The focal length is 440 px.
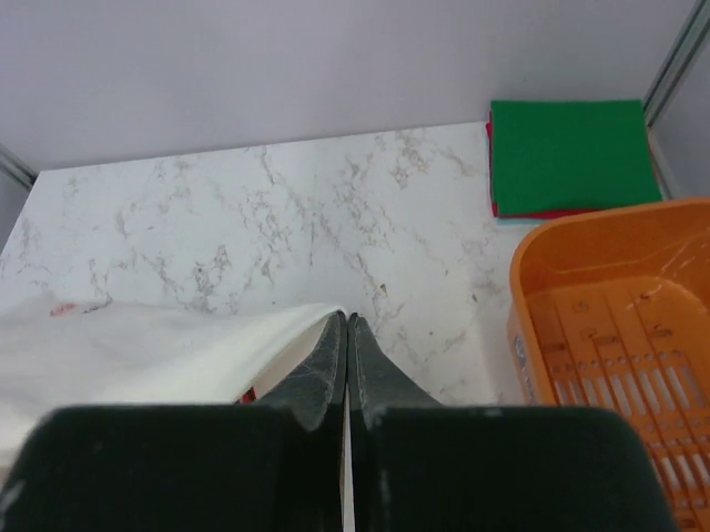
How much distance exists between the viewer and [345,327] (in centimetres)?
13.5

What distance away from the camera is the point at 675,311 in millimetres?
535

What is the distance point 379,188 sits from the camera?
2.378 ft

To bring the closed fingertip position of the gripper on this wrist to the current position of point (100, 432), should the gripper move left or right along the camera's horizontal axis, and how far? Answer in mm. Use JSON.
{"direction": "left", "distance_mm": 18}

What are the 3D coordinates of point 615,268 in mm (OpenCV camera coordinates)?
(328, 2, 538)

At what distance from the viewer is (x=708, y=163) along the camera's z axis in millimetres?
603

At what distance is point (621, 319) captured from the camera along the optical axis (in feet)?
1.769

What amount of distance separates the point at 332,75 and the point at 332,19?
0.301 feet

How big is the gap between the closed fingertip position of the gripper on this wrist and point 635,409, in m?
0.495

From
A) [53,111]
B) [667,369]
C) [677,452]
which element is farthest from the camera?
[53,111]

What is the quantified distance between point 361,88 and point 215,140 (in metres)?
0.297

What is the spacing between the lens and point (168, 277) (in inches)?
27.54

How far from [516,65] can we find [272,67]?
382 mm

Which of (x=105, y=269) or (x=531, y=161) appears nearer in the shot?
(x=531, y=161)

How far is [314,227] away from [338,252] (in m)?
0.065

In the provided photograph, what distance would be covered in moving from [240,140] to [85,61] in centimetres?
26.4

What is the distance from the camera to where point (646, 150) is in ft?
2.065

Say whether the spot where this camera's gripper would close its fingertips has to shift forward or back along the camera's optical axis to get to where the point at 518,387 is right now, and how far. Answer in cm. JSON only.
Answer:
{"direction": "forward", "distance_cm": 38.9}

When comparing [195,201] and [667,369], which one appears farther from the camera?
[195,201]

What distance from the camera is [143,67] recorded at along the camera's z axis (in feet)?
2.230

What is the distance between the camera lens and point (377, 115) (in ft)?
2.499

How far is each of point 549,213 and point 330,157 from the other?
14.90 inches

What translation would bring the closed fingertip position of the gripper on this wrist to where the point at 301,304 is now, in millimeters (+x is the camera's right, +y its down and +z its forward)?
(-74, 34, 491)

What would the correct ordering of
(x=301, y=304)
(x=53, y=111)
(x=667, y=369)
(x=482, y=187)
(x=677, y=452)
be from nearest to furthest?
(x=677, y=452), (x=667, y=369), (x=301, y=304), (x=482, y=187), (x=53, y=111)

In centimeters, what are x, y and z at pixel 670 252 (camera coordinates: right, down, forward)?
(38.0, -1.8, 51.3)

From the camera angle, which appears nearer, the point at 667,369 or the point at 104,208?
the point at 667,369

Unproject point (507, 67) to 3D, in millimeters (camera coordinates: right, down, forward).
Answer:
(242, -313, 674)
